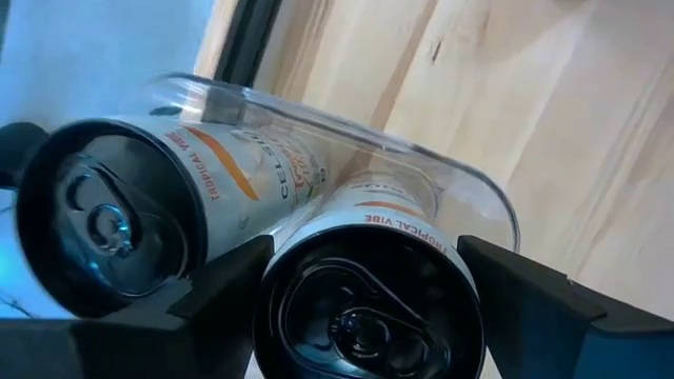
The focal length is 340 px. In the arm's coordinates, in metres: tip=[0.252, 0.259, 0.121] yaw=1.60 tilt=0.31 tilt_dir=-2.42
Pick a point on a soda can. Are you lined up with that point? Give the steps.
Soda can: pixel (362, 290)
Where the gripper would land: (370, 252)
Gap right in the picture ≈ 0.002 m
Gap up in the picture ≈ 0.002 m
Picture right, in the arm's axes = (cos(yaw), sin(yaw)) = (cos(1.60), sin(1.60)) = (-0.029, 1.000)
Picture up, in the arm's axes = (-sin(yaw), cos(yaw)) = (-1.000, -0.029)
Move = gap right × picture right + gap up × picture up = 0.002 × (-0.029, 1.000) + 0.002 × (-1.000, -0.029) = (-0.002, 0.002) m
New position = tip + move = (0.252, 0.259) + (-0.002, 0.002) = (0.250, 0.261) m
Length of the move = √((-0.002)² + 0.002²) = 0.003 m
Lined up (within 0.02 m)? 0.003 < 0.02, so yes
